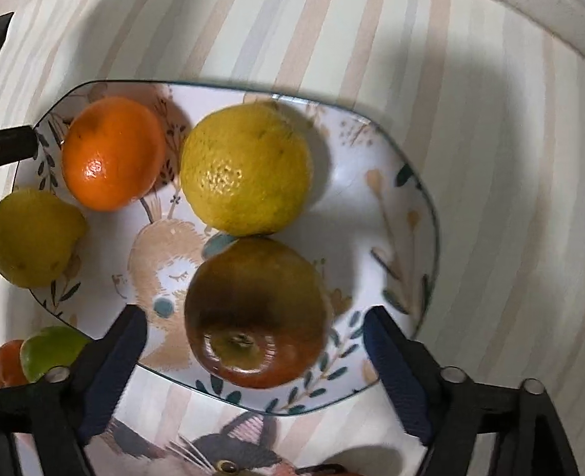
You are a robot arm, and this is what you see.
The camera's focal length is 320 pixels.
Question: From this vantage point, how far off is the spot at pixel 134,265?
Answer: In this image, the depth of the spot at pixel 134,265 is roughly 17.6 centimetres.

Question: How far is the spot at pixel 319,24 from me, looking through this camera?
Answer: The range from the camera to the spot at pixel 319,24 is 16.8 centimetres.

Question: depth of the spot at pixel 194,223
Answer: The estimated depth of the spot at pixel 194,223 from the camera is 17.1 centimetres.

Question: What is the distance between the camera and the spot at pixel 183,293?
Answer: The range from the camera to the spot at pixel 183,293 is 17.2 centimetres.

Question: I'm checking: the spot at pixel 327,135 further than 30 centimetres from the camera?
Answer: Nope

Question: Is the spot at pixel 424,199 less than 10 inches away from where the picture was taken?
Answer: Yep

